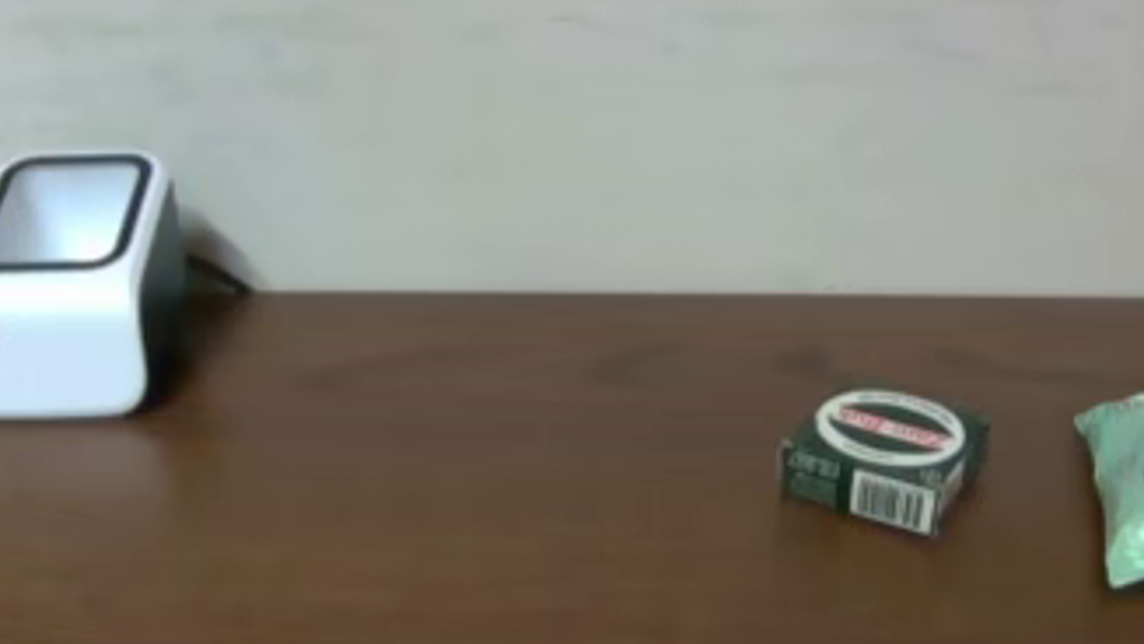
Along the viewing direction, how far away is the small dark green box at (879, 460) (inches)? Depth: 16.8in.
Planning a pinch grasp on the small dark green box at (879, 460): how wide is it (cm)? 6.6cm
